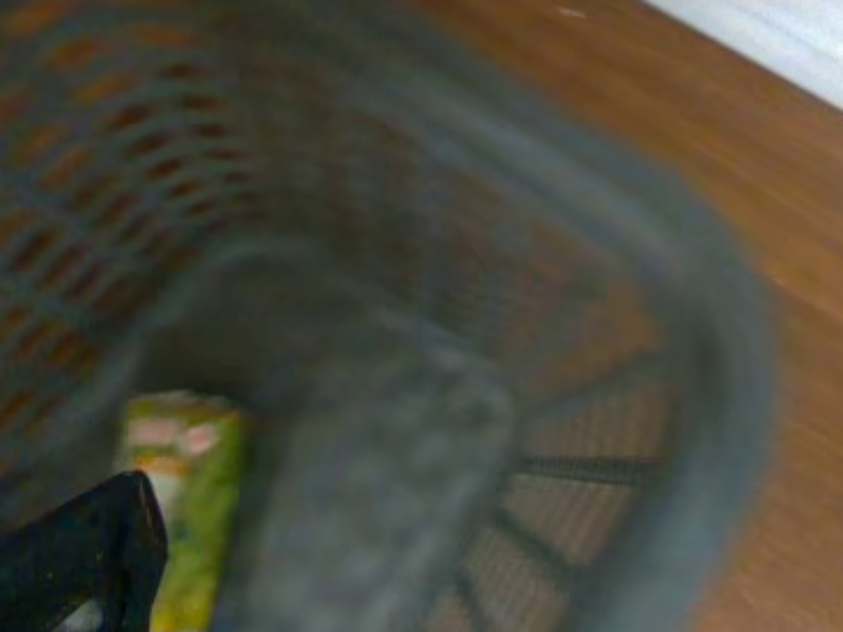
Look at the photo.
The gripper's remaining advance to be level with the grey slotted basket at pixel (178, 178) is 11 in.
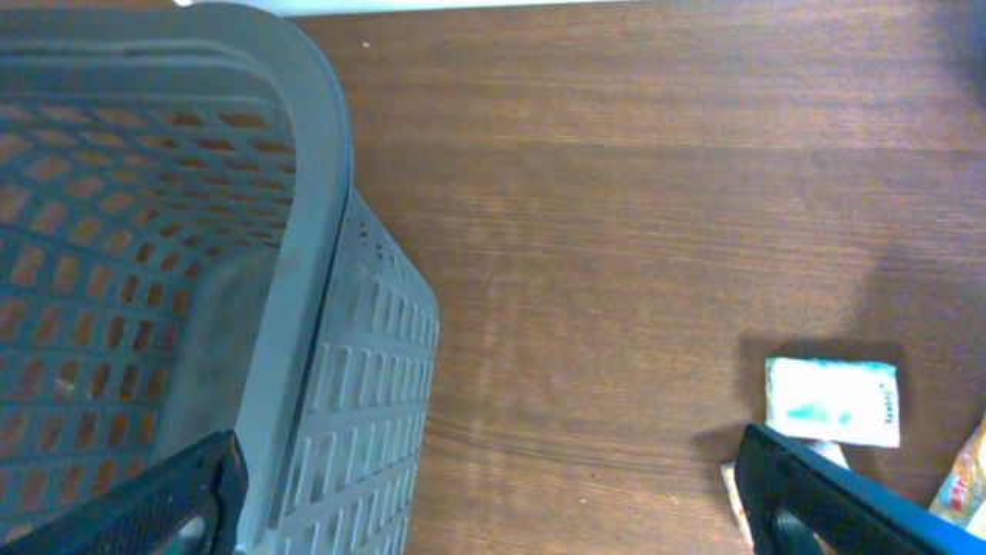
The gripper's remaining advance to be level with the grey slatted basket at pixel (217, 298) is 13 in.
